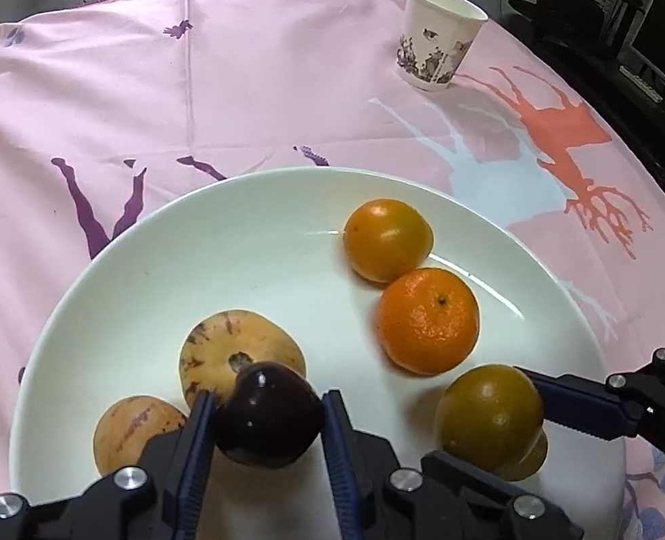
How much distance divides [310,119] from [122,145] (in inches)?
5.18

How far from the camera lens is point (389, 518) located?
0.232 ft

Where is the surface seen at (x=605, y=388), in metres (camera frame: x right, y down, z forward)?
(0.100, 0.040, 0.122)

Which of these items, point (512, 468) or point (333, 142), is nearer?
point (512, 468)

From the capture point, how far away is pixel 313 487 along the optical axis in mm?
146

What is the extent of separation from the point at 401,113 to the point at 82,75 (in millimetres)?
270

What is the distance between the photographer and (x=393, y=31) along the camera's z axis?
397 mm

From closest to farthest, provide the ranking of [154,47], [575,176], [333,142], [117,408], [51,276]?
[117,408], [51,276], [333,142], [575,176], [154,47]

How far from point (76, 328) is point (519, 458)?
6.69 inches

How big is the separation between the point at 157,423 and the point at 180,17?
40.6 centimetres

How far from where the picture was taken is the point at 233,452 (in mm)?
107

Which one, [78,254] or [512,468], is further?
[78,254]

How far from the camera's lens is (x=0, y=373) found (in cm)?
14.1

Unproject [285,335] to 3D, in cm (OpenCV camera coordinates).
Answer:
(-1.7, 2.4, 14.8)

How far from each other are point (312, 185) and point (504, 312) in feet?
0.379

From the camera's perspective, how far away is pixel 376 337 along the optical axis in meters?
0.188

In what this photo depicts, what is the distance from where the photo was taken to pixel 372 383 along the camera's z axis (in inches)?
6.91

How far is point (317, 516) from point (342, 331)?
0.268ft

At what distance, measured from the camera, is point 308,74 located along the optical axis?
32.1cm

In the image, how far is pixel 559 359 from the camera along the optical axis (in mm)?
183

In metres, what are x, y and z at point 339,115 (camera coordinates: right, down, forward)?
(0.008, -0.114, 0.293)

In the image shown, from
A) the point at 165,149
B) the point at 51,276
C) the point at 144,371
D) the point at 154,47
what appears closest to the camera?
the point at 144,371

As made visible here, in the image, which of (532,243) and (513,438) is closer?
(513,438)
